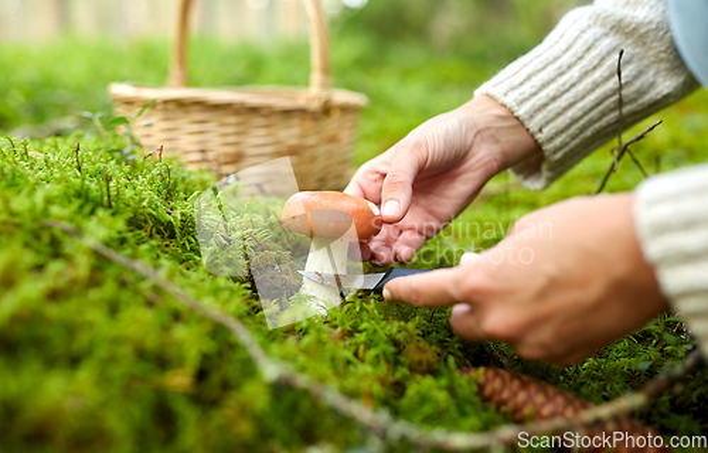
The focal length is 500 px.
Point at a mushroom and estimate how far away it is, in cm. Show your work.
Location: (329, 232)
Edge pixels: (320, 297), (334, 191)
Apparent span = sqrt((334 - 320)**2 + (297 - 191)**2) = 107 px
True span ~ 8.7 cm
Distance from the camera = focal length * true span / apparent span = 500 * 8.7 / 107 = 40.7 cm
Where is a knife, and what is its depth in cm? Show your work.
Location: (361, 279)
Edge pixels: (300, 273), (434, 269)
Apparent span = sqrt((434 - 300)**2 + (273 - 269)**2) = 134 px
True span ~ 11.3 cm
Distance from the camera = focal length * true span / apparent span = 500 * 11.3 / 134 = 42.2 cm
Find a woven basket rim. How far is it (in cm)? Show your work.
Location: (240, 96)
Edge pixels: (109, 91), (367, 99)
Apparent span = sqrt((367 - 109)**2 + (99 - 91)**2) = 258 px
True span ~ 35.5 cm
Distance from the camera = focal length * true span / apparent span = 500 * 35.5 / 258 = 68.8 cm
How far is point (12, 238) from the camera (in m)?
0.28
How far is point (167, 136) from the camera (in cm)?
63.8
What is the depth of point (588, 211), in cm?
28.2
